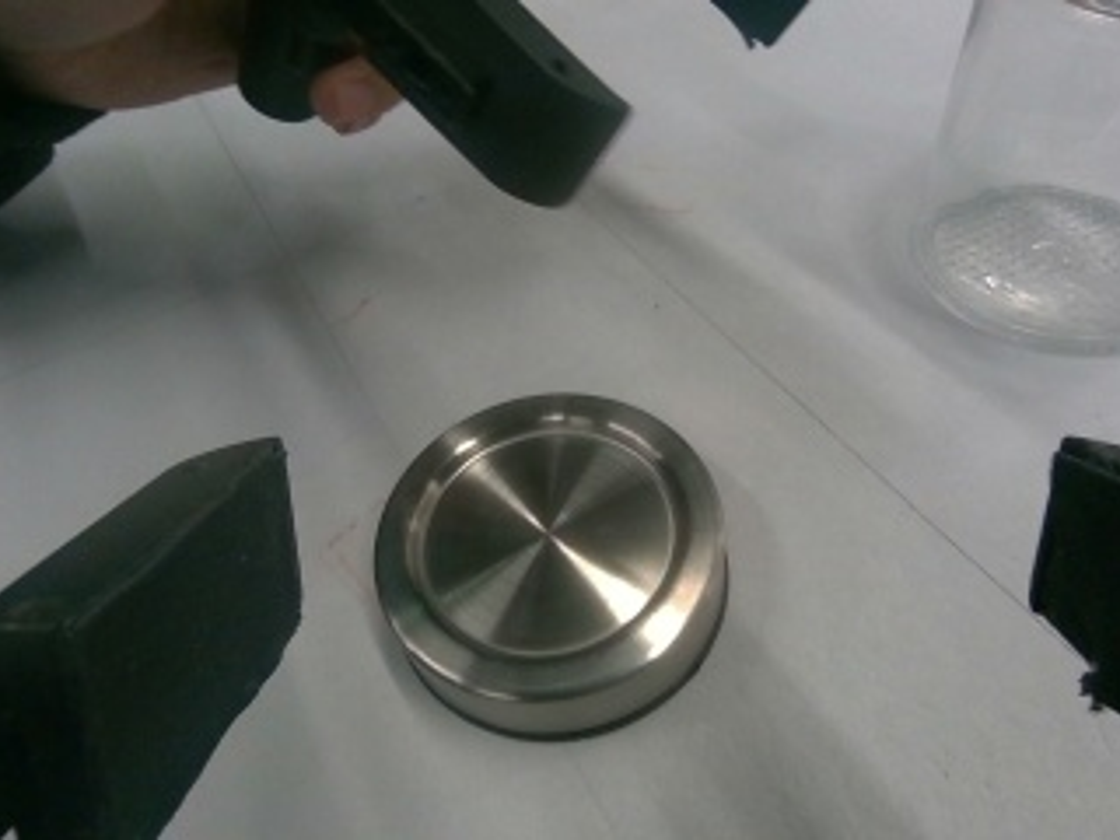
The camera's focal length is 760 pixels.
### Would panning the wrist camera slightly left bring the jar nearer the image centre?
no

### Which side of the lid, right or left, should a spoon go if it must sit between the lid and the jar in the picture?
right

